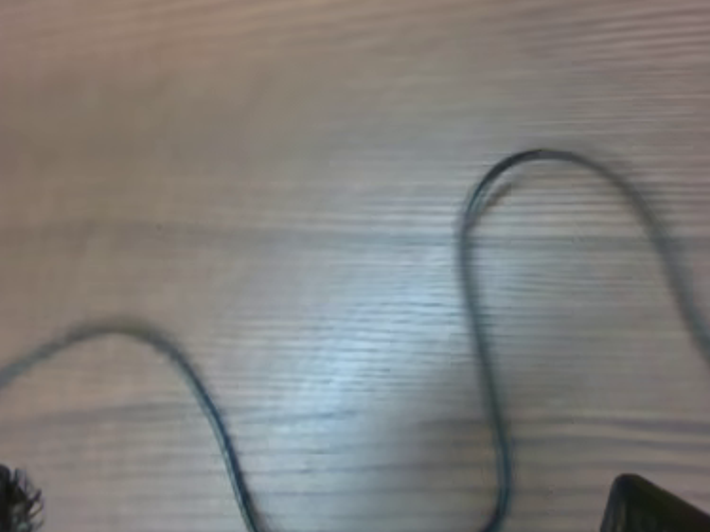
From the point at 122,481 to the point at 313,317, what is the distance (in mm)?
135

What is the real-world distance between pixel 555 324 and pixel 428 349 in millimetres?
61

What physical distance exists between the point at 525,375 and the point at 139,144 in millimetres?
242

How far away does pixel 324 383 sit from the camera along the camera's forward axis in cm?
31.0

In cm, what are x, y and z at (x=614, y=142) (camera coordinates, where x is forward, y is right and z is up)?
(30.5, 12.5, 6.0)

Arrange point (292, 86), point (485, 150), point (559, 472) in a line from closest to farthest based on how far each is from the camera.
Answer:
1. point (559, 472)
2. point (485, 150)
3. point (292, 86)

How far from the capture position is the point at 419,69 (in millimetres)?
325

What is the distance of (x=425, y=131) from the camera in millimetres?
320

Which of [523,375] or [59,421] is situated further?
[59,421]

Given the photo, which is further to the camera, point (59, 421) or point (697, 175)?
point (59, 421)

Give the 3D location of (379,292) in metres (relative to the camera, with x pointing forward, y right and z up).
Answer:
(0.312, 0.012, -0.014)

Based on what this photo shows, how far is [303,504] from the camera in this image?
303 millimetres

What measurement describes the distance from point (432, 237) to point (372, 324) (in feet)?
0.17

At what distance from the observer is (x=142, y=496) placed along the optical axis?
315 millimetres

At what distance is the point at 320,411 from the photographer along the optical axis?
1.010 ft

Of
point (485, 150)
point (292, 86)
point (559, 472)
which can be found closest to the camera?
point (559, 472)

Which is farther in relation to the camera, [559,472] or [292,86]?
[292,86]

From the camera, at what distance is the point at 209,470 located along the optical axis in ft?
1.02

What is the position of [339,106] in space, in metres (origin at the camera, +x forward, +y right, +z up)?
(0.329, -0.009, 0.084)

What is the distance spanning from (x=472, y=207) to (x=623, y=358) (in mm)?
100

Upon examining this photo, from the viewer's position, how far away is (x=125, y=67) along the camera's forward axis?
13.87 inches

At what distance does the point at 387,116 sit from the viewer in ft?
1.06

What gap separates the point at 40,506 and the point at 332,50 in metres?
0.29
